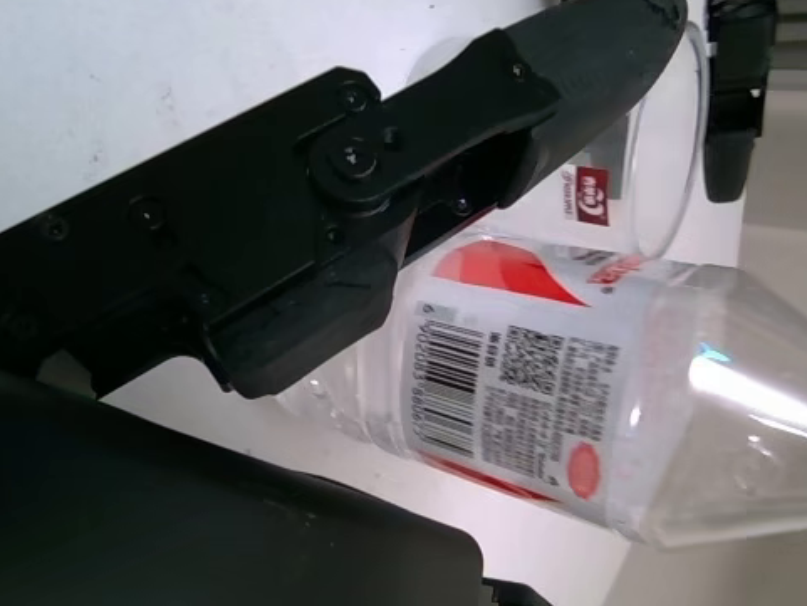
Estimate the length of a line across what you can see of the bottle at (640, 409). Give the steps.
Physical span ≈ 5.4 cm
Opposite edges: (623, 534), (661, 261)
Span in the image = sqrt((661 - 623)^2 + (534 - 261)^2) = 276 px
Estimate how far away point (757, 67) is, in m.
0.331
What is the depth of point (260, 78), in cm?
16.7
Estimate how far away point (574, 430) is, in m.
0.123
